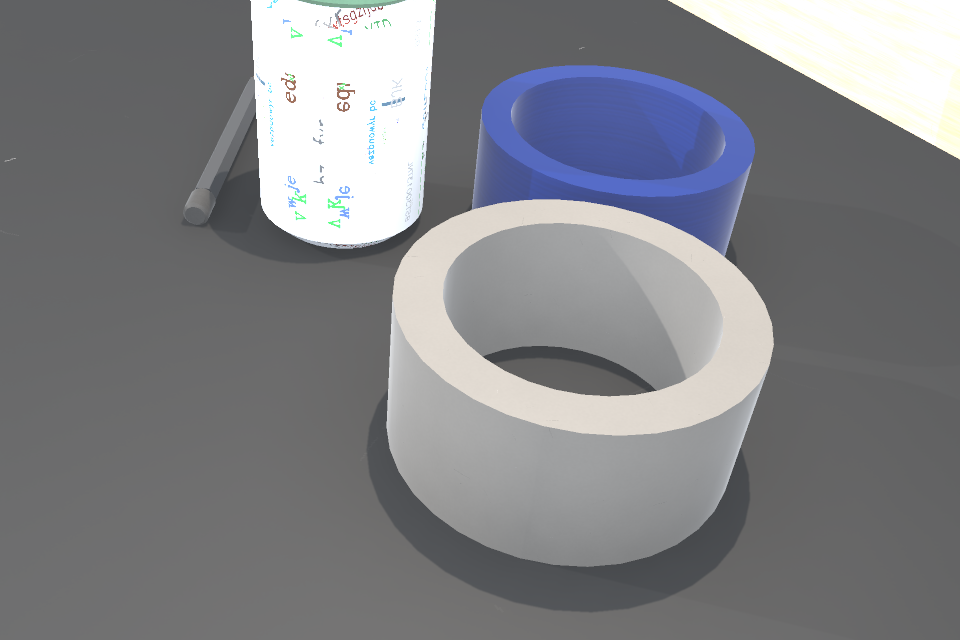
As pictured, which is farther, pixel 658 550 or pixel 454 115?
pixel 454 115

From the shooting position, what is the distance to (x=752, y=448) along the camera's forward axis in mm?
305

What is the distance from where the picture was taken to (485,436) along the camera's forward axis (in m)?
0.245

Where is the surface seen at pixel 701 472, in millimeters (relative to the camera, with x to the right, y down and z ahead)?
(56, 38, 256)

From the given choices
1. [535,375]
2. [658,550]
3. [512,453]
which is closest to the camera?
[512,453]

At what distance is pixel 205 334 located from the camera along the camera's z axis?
323 millimetres

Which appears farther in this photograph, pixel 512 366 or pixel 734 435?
pixel 512 366

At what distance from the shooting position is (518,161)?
331mm

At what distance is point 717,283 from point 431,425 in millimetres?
92

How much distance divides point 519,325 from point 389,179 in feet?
0.231

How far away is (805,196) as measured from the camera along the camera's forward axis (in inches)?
16.82

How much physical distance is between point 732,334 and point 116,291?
0.199 metres

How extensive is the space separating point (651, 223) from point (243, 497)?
0.470ft

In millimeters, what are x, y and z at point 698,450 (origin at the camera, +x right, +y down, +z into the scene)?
(53, 32, 248)

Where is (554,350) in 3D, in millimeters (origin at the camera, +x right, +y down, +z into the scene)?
(24, 10, 333)

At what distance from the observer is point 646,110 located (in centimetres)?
39.2

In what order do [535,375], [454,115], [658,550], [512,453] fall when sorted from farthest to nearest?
[454,115], [535,375], [658,550], [512,453]

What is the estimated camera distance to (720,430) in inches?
9.81

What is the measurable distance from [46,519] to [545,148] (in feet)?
0.750

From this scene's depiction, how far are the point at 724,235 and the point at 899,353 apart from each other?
0.235ft

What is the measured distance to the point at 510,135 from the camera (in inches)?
13.56

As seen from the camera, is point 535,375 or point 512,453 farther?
point 535,375

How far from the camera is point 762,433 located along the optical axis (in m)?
0.310
